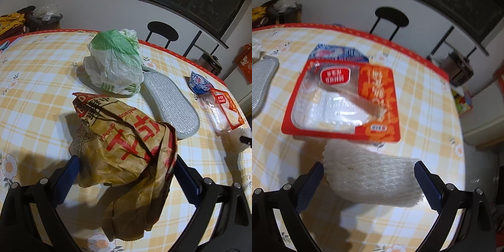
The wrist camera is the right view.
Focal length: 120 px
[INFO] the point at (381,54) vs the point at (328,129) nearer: the point at (328,129)
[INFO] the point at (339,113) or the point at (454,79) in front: the point at (339,113)
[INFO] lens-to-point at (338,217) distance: 12.6 cm
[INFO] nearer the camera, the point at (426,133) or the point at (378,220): the point at (378,220)
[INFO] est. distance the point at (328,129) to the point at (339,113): 3.1 cm
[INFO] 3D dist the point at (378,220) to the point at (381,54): 34.8 cm
